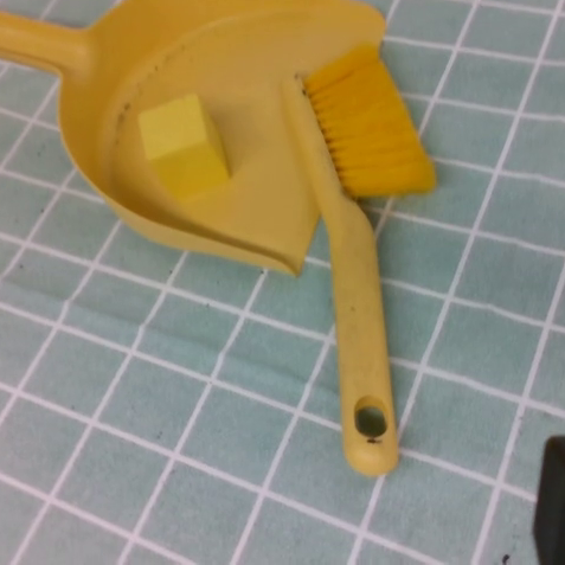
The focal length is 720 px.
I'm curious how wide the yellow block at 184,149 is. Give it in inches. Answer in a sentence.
To grasp the yellow block at 184,149, the gripper must open about 1.6 in.

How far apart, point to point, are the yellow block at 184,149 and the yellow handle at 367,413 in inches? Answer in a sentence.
Taking depth into account, the yellow block at 184,149 and the yellow handle at 367,413 are 6.7 in apart.

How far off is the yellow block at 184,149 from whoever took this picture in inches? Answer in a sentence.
The z-distance from the camera to the yellow block at 184,149 is 15.1 in.

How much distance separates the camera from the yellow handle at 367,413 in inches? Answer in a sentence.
Relative to the camera, the yellow handle at 367,413 sits at a depth of 12.7 in.

